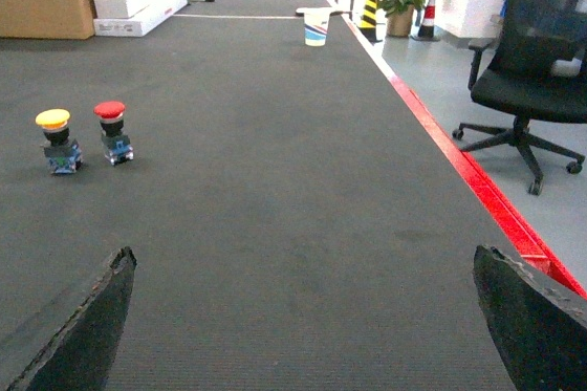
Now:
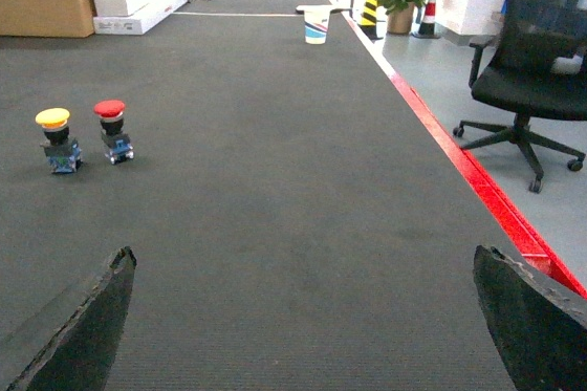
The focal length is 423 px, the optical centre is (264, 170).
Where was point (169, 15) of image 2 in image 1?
[169, 17]
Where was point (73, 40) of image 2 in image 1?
[74, 42]
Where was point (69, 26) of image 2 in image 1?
[70, 28]
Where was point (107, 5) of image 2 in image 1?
[107, 7]
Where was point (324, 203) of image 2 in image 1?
[323, 205]
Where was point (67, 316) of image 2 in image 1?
on the gripper
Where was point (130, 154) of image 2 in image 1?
[130, 155]
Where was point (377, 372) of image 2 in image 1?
[377, 373]
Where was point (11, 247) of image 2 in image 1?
[10, 248]
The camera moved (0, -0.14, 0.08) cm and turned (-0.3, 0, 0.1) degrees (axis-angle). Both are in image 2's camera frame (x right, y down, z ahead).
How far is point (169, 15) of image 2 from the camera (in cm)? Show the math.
Match in image 1: (169, 17)
Lens distortion: small
With the camera's turn undone = (169, 17) rotated by (0.3, 0, -0.1) degrees = (169, 15)
Shift in x = 169 − 169 = 0 px, too small to triangulate
Depth ≈ 142.7 cm
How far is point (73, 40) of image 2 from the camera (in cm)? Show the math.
Match in image 1: (74, 42)
Lens distortion: small
With the camera's turn undone = (74, 42) rotated by (0.3, 0, -0.1) degrees = (73, 40)
Shift in x = 73 − 73 = 0 px, too small to triangulate
Depth ≈ 112.2 cm
